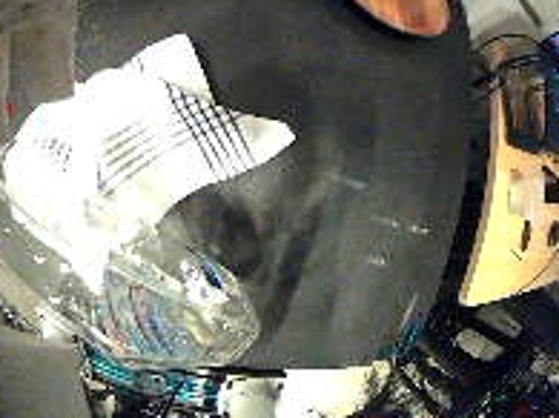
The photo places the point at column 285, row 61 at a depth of 0.245 m.
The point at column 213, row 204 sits 0.259 m from the camera.
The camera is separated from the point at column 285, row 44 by 0.241 m.
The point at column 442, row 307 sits 1.092 m from the camera.
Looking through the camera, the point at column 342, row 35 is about 0.249 m away.
